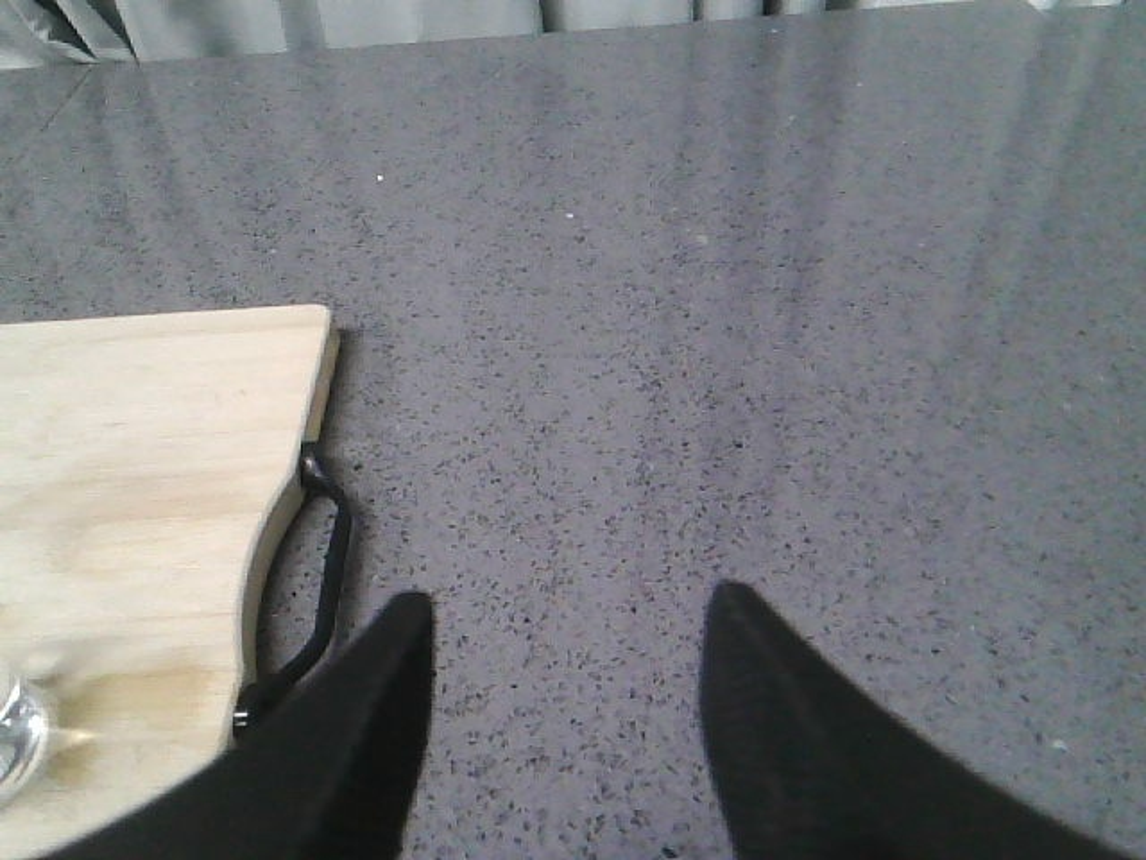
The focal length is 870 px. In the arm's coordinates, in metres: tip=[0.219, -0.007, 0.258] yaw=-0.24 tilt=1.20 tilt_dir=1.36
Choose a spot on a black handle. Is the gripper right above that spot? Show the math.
Black handle: pixel (335, 570)
Going straight down, the gripper lands: below the image
Offset right in the image ~ -0.089 m
Offset up in the image ~ 0.116 m
Image right, in the arm's axes = (cos(yaw), sin(yaw)) = (cos(-0.24), sin(-0.24)) = (0.971, -0.238)
Image up, in the arm's axes = (-sin(yaw), cos(yaw)) = (0.238, 0.971)
Move = offset right * image right + offset up * image up = -0.089 * (0.971, -0.238) + 0.116 * (0.238, 0.971) = (-0.059, 0.134) m
Target = tip + move = (0.219, -0.007) + (-0.059, 0.134) = (0.160, 0.127) m
Length of the move = sqrt((-0.059)**2 + 0.134**2) = 0.146 m
Lined up (within 0.02 m)? 0.146 >= 0.02, so no
